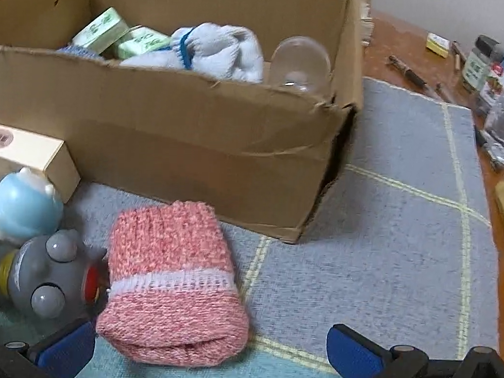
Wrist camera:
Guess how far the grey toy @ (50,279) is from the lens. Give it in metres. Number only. 0.161
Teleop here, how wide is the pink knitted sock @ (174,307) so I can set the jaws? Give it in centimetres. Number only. 5.8
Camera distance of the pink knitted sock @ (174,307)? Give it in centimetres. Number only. 15.7
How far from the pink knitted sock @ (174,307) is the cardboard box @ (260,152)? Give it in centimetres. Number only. 8.0
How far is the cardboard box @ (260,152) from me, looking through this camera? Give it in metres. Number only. 0.160
